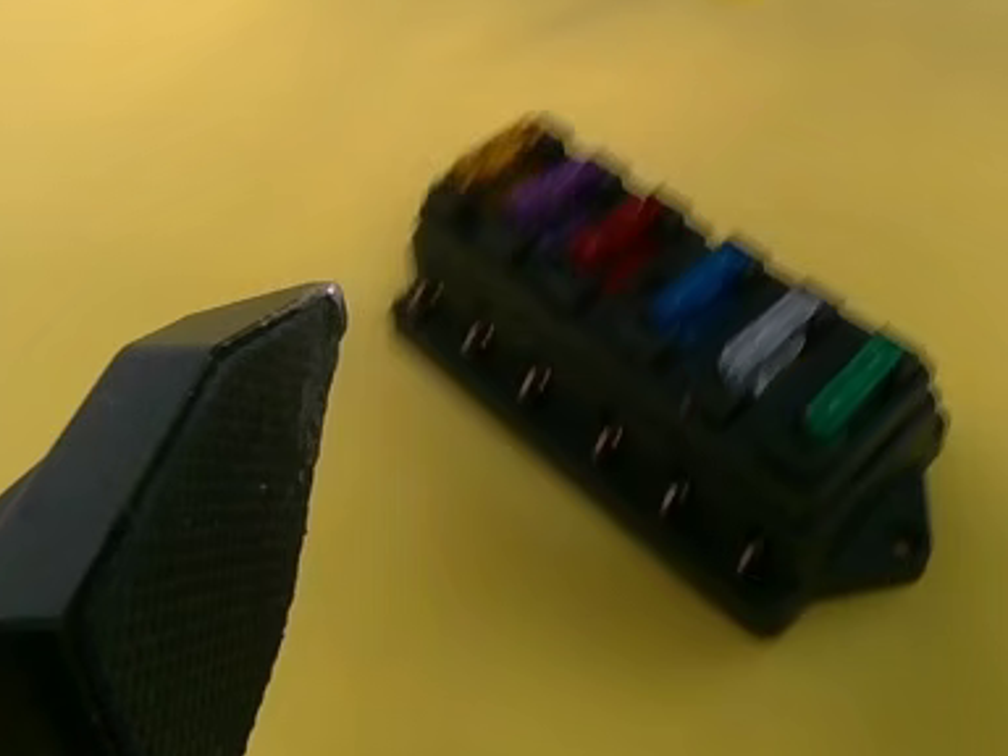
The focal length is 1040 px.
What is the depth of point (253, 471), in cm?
7.9
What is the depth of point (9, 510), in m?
0.06
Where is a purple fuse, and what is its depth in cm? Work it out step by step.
Pixel: (570, 182)
Endpoints: (513, 216), (600, 168)
Span in pixels = √((600 - 513)² + (216 - 168)²) = 99 px
Real span ≈ 2.0 cm
Depth = focal length × real span / span in pixels = 1040 × 2.0 / 99 = 21.0 cm
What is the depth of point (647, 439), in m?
0.17
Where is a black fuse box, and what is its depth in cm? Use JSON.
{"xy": [773, 479], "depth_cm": 15.9}
